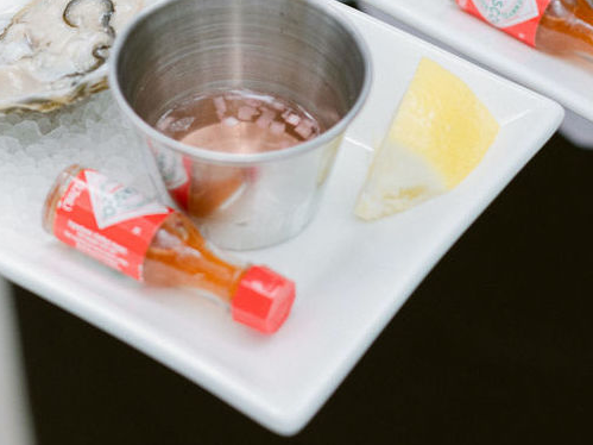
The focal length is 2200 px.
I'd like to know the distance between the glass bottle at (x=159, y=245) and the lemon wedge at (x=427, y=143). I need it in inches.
2.6 inches
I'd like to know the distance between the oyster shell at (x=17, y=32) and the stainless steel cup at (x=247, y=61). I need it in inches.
2.5 inches
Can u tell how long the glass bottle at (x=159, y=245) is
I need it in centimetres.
6.2 centimetres
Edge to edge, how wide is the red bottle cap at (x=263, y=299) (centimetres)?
1.3 centimetres
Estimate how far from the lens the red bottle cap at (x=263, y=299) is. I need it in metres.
0.491 metres
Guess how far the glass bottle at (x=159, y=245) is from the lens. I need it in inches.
20.0 inches
